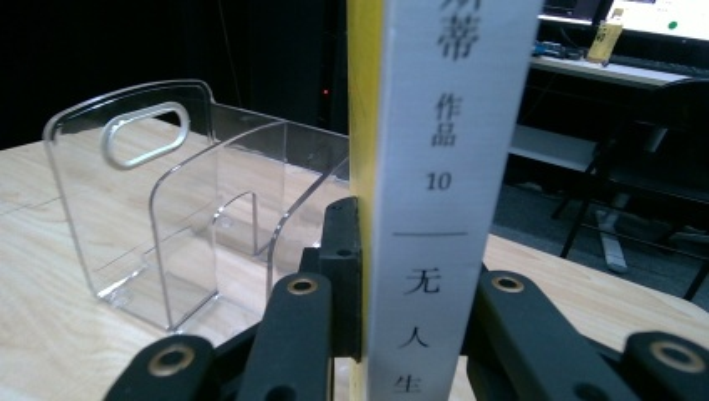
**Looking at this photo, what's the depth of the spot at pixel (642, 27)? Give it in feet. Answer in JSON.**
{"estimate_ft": 4.7}

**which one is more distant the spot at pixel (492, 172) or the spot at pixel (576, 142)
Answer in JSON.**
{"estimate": "spot at pixel (576, 142)"}

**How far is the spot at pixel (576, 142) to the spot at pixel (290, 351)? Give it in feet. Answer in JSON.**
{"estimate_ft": 6.3}

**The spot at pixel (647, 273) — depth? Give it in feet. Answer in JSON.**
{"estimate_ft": 4.8}

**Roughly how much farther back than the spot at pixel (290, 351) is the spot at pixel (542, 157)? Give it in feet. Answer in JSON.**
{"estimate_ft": 5.2}

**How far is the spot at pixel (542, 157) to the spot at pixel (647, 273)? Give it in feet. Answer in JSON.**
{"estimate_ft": 2.0}

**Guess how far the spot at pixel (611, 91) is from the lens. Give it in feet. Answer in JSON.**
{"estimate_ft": 5.0}

